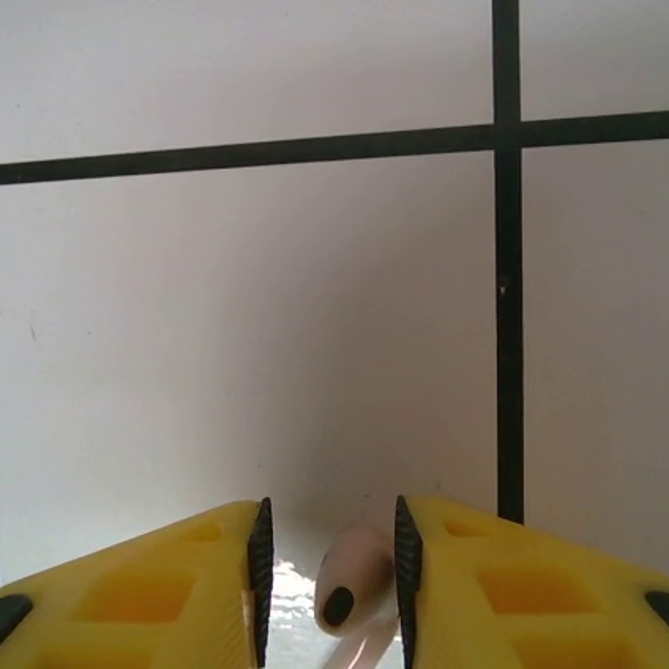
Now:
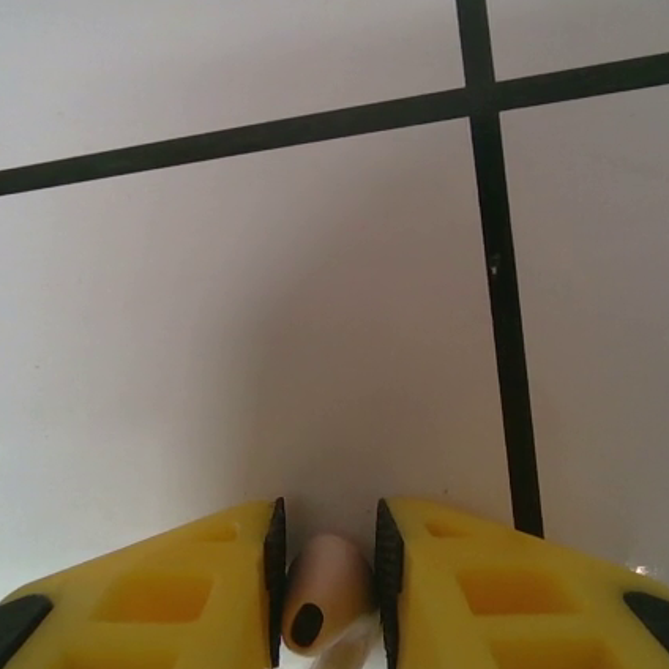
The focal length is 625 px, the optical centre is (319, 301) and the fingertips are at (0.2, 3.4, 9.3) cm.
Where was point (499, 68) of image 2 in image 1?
[525, 109]
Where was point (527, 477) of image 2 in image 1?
[514, 476]
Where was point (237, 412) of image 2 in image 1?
[258, 392]
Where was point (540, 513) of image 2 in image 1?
[522, 507]
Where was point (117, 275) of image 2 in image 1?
[169, 259]
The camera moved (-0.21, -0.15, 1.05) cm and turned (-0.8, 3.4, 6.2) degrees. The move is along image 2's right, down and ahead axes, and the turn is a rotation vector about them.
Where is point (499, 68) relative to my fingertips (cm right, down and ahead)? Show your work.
Match in image 1: (525, 109)
Lens distortion: small
With the camera's turn undone = (525, 109) rotated by (0.8, -3.4, -6.2) degrees = (464, 84)
Disparity in x = 464 - 499 = -35 px
Pixels from centre = 464 - 319 = 145 px
Depth = (focal length * move right - pixels from centre * move ahead) / disparity = (625 * (-0.21) - 145 * 1.05) / (-35) = (-131.25 - 152.25) / (-35) = -283.5 / (-35) = 8.1 cm
Right of the camera = (x - centre x) * depth / focal length = (499 - 319) * 8.1 / 625 = 2.3 cm
Down from the camera = (y - centre y) * depth / focal length = (68 - 301) * 8.1 / 625 = -3.0 cm
Offset = (right, down, depth) - fingertips = (2.3, -3.0, 8.1) - (0.2, 3.4, 9.3) = (2.1, -6.4, -1.2) cm
Between the fingers? no
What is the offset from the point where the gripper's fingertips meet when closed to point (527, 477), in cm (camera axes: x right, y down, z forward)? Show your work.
Match in image 1: (514, 476)
Lens distortion: small
With the camera's turn undone = (514, 476) rotated by (0.8, -3.4, -6.2) degrees = (490, 444)
Disparity in x = 490 - 527 = -37 px
Pixels from centre = 490 - 319 = 171 px
Depth = (focal length * move right - pixels from centre * move ahead) / disparity = (625 * (-0.21) - 171 * 1.05) / (-37) = (-131.25 - 179.55) / (-37) = -310.8 / (-37) = 8.4 cm
Right of the camera = (x - centre x) * depth / focal length = (527 - 319) * 8.4 / 625 = 2.8 cm
Down from the camera = (y - centre y) * depth / focal length = (477 - 301) * 8.4 / 625 = 2.4 cm
Offset = (right, down, depth) - fingertips = (2.8, 2.4, 8.4) - (0.2, 3.4, 9.3) = (2.6, -1.0, -0.9) cm
Between the fingers? maybe
